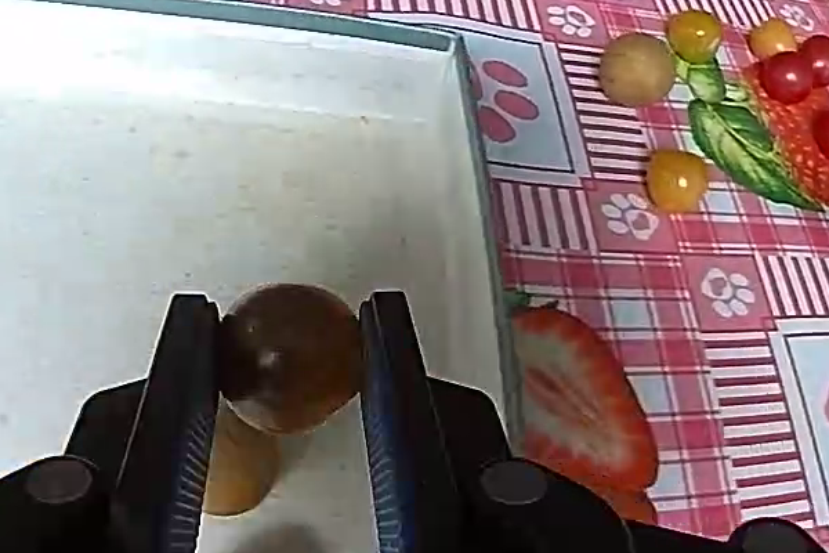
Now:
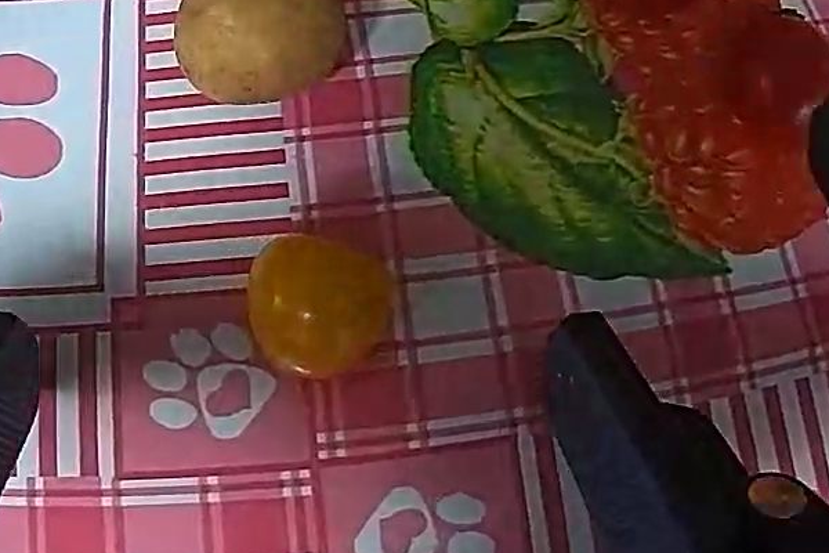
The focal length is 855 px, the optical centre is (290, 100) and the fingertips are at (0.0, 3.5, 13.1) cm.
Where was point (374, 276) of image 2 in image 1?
[704, 178]
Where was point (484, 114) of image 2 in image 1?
[720, 131]
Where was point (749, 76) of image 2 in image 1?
out of view
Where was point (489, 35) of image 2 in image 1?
[717, 100]
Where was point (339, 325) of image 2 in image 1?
[699, 186]
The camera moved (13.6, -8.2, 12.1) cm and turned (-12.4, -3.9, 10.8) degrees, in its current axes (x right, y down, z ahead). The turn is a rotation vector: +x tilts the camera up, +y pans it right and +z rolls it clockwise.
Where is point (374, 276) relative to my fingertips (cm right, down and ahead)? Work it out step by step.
In image 1: (704, 178)
Lens distortion: too large to triangulate
Depth by eye: about 11.7 cm
Right of the camera = (x - centre x) * depth / focal length = (374 - 290) * 11.7 / 855 = 1.1 cm
Down from the camera = (y - centre y) * depth / focal length = (276 - 100) * 11.7 / 855 = 2.4 cm
From the fingertips = (right, down, depth) - fingertips = (1.1, 2.4, 11.7) - (0.0, 3.5, 13.1) = (1.1, -1.1, -1.4) cm
Between the fingers? maybe
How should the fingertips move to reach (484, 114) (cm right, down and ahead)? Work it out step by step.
In image 1: (720, 131)
Lens distortion: too large to triangulate
Depth by eye: about 14.5 cm
Right of the camera = (x - centre x) * depth / focal length = (484 - 290) * 14.5 / 855 = 3.3 cm
Down from the camera = (y - centre y) * depth / focal length = (114 - 100) * 14.5 / 855 = 0.2 cm
From the fingertips = (right, down, depth) - fingertips = (3.3, 0.2, 14.5) - (0.0, 3.5, 13.1) = (3.3, -3.3, 1.4) cm
Between the fingers? no
